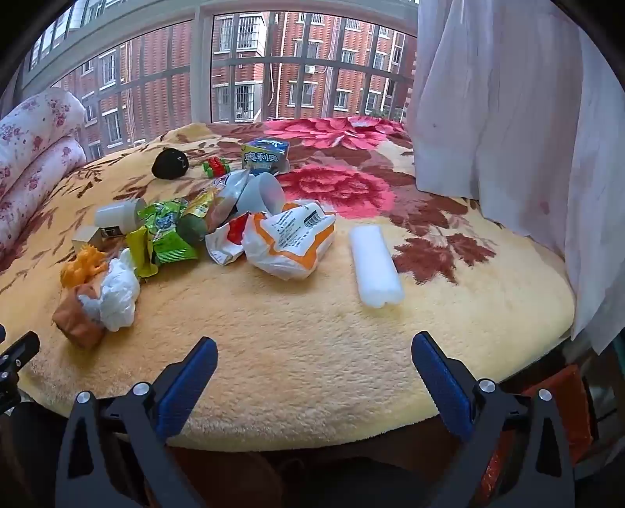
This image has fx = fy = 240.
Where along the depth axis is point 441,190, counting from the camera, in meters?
0.421 m
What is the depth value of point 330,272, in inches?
9.0 in
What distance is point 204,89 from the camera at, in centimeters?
46.8 cm
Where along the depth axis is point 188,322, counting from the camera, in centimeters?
16.6 cm
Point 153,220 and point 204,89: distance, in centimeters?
54.4 cm
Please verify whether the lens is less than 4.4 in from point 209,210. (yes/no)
no
